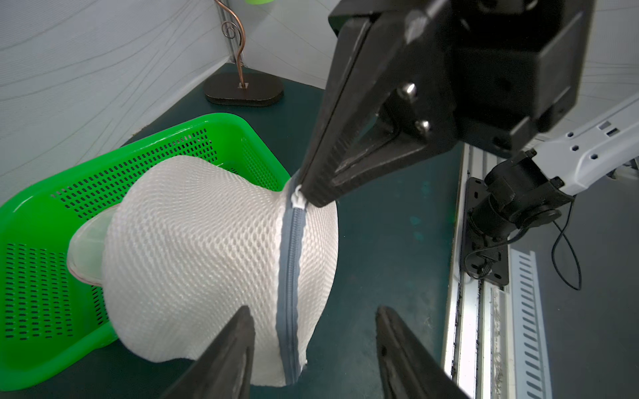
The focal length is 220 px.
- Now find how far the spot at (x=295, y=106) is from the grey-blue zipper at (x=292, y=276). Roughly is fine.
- 22 in
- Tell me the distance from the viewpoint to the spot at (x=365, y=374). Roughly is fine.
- 12 in
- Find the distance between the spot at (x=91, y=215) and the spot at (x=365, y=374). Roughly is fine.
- 19 in
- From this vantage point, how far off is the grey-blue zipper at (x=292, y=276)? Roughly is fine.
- 4 in
